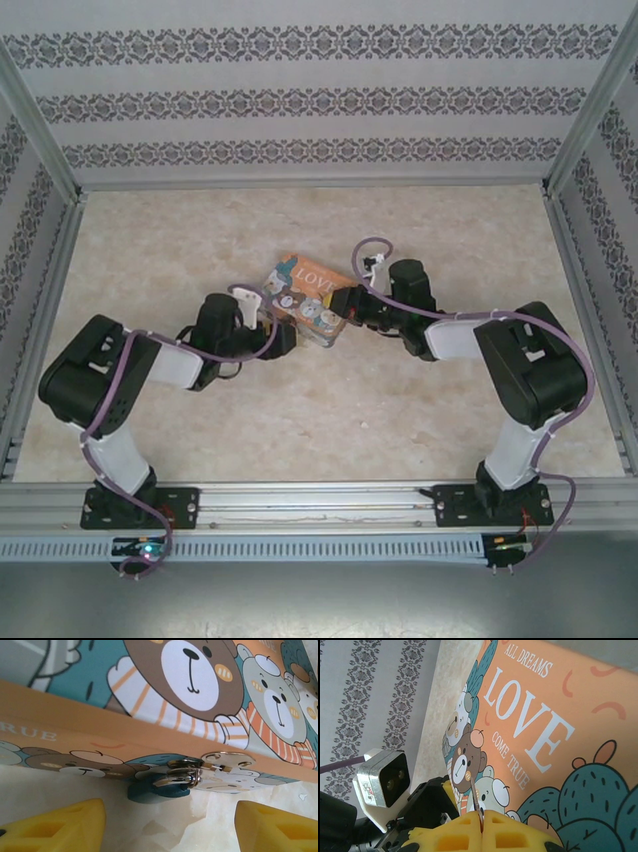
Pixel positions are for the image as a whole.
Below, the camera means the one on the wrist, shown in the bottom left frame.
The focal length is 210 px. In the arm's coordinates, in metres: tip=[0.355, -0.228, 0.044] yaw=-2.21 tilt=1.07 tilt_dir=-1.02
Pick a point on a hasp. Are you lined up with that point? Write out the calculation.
Hasp: pixel (225, 762)
Going straight down, the gripper lands at: (139, 817)
Error right in the image ≈ 0.007 m
Error up in the image ≈ 0.015 m
Image right, in the arm's axes = (cos(yaw), sin(yaw)) = (cos(-2.21), sin(-2.21)) = (-0.597, -0.803)
Image up, in the arm's axes = (-sin(yaw), cos(yaw)) = (0.803, -0.597)
Move = error right × image right + error up × image up = 0.007 × (-0.597, -0.803) + 0.015 × (0.803, -0.597) = (0.008, -0.015) m
New position = tip + move = (0.355, -0.228) + (0.008, -0.015) = (0.363, -0.243) m
Distance to move = √(0.008² + (-0.015)²) = 0.017 m
Lined up (within 0.02 m)? 0.017 < 0.02, so yes
